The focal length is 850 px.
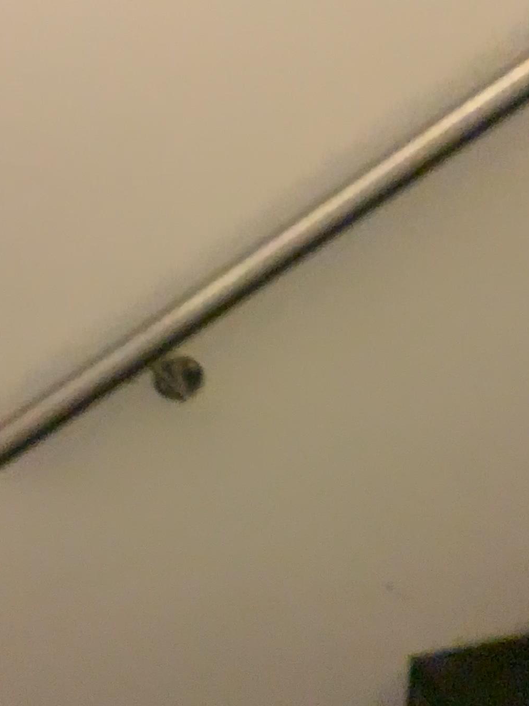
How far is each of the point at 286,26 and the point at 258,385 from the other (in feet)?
1.37

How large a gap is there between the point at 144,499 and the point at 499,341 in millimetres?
499

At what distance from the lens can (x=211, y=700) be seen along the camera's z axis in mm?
1291

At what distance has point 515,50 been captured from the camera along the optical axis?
0.91 m

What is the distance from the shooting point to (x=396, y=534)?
1227 mm

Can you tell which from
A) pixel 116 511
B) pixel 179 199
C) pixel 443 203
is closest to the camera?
pixel 179 199

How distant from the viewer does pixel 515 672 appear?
1.29m

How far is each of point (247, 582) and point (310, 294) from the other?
44 cm

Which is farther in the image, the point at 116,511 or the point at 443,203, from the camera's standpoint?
the point at 116,511

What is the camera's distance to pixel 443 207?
1.00 metres

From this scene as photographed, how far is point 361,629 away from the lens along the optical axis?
1.30 meters

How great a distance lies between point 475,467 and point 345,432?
0.22 m

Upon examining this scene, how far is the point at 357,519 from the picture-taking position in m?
1.19

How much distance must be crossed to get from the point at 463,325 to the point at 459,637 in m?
0.57

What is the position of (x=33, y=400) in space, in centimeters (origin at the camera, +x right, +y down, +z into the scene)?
(-25, 5, 94)

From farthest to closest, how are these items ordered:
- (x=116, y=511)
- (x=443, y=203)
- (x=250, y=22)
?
(x=116, y=511)
(x=443, y=203)
(x=250, y=22)

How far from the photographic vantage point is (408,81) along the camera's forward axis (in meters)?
0.93

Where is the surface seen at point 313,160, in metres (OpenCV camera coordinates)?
(0.05, -0.21, 0.94)

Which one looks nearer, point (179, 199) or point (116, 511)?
point (179, 199)

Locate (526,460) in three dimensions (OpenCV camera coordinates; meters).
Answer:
(0.37, 0.15, 1.22)

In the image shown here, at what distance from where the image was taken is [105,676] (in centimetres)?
121

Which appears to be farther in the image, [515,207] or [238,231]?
[515,207]

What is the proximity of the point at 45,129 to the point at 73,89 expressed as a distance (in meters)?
0.05
